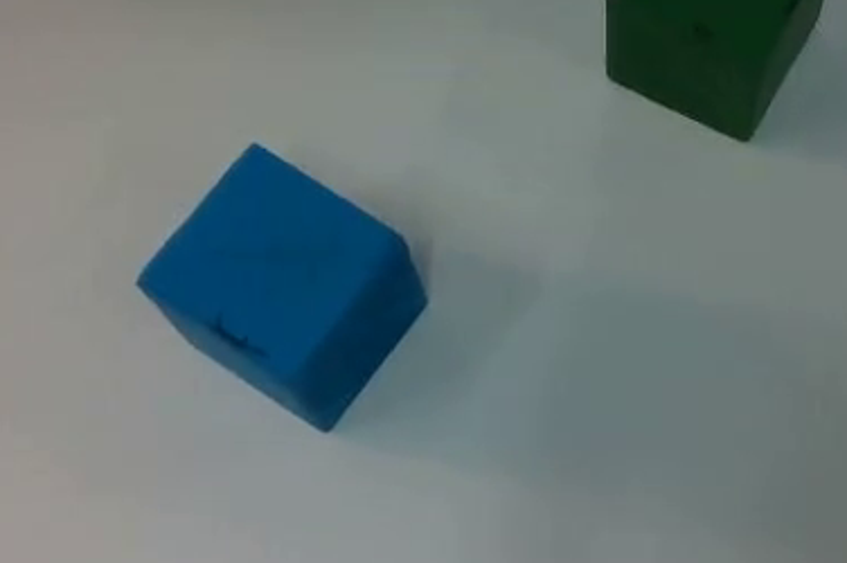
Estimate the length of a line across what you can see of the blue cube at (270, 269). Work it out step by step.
Real size ≈ 6.5 cm
Edge pixels: (194, 210), (386, 359)
Apparent size = √((386 - 194)² + (359 - 210)²) = 243 px
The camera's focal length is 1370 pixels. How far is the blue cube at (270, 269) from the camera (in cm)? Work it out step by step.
Distance from the camera = focal length · real size / apparent size = 1370 · 6.5 / 243 = 36.6 cm
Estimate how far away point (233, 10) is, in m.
0.424
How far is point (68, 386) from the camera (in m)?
0.387
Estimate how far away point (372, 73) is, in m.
0.416
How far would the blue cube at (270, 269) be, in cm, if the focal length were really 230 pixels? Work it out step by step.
Distance from the camera = focal length · real size / apparent size = 230 · 6.5 / 243 = 6.2 cm
